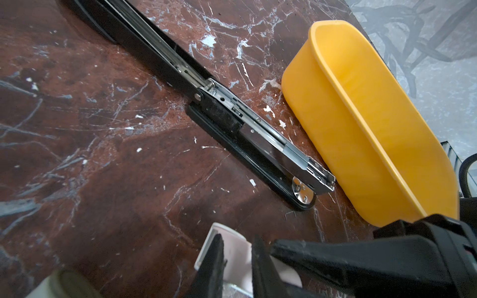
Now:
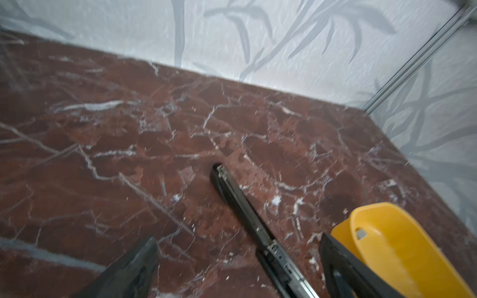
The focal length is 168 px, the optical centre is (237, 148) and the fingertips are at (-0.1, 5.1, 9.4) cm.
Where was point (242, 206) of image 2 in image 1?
[139, 30]
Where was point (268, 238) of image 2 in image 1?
[201, 78]
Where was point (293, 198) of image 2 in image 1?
[235, 39]
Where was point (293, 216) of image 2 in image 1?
[238, 61]
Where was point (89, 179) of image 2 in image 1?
out of view
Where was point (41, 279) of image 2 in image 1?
out of view
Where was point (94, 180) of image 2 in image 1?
out of view
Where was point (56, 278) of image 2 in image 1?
out of view
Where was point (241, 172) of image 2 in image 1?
out of view
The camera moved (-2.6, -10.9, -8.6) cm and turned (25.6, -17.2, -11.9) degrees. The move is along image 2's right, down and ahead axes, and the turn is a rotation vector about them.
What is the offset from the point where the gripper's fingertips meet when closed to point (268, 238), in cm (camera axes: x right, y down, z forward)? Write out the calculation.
In image 1: (201, 78)
Lens distortion: small, but non-square pixels can throw off triangulation
Depth by eye ≈ 23.6 cm
Right of the camera ≈ 4.4 cm
Down from the camera ≈ 11.8 cm
From the fingertips = (right, down, depth) − fingertips = (4.4, 11.8, 23.6) − (-0.1, 5.1, 9.4) = (4.5, 6.7, 14.2) cm
Between the fingers? no
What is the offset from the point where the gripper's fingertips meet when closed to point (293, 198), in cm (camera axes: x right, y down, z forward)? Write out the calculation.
In image 1: (235, 39)
Lens distortion: small, but non-square pixels can throw off triangulation
Depth by eye ≈ 32.3 cm
Right of the camera ≈ 10.8 cm
Down from the camera ≈ 9.1 cm
From the fingertips = (right, down, depth) − fingertips = (10.8, 9.1, 32.3) − (-0.1, 5.1, 9.4) = (10.9, 4.0, 22.9) cm
Between the fingers? no
